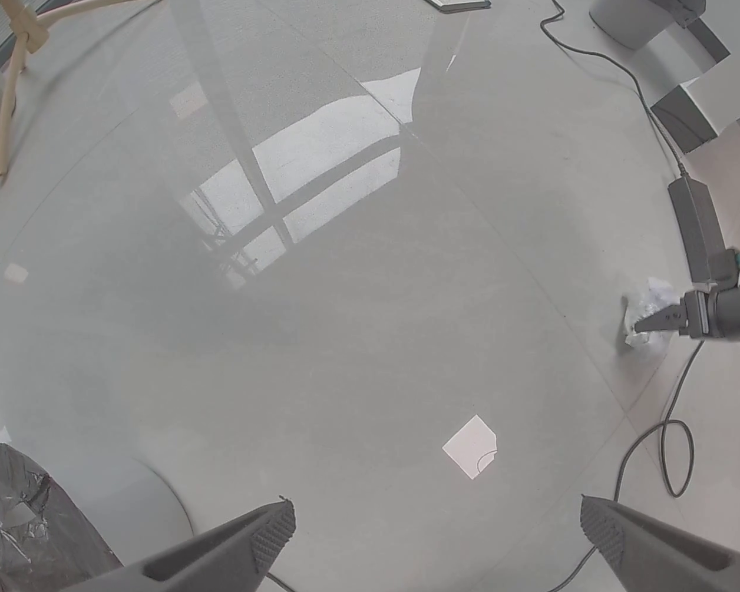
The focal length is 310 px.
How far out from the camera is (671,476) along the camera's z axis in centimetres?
28.5

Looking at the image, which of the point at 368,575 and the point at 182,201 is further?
the point at 182,201

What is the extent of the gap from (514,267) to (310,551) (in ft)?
1.340

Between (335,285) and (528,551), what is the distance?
1.336 ft

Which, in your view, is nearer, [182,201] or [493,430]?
[493,430]

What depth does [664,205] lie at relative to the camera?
0.397 meters

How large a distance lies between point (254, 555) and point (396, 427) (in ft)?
0.831

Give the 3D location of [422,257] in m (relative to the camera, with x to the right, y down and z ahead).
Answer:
(0.058, -0.045, 0.345)

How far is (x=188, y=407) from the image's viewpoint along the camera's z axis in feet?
0.977

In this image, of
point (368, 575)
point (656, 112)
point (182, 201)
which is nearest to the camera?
point (368, 575)

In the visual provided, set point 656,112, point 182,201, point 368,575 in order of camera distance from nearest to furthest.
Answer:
point 368,575 → point 182,201 → point 656,112

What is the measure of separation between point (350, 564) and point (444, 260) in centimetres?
36.4

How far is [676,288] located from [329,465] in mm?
599

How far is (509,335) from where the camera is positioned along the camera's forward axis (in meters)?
0.328

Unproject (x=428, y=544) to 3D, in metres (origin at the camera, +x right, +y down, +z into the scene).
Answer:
(0.054, 0.277, 0.269)

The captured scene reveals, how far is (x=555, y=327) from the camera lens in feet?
1.094

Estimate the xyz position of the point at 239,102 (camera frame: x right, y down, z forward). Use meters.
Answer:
(-0.184, -0.263, 0.385)

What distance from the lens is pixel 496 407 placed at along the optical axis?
30.8cm

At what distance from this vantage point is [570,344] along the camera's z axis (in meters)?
0.329

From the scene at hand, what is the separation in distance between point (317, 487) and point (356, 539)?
0.245 ft

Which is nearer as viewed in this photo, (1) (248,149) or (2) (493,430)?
(2) (493,430)

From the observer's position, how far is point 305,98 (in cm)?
38.9

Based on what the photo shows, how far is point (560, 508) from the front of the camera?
0.278 metres
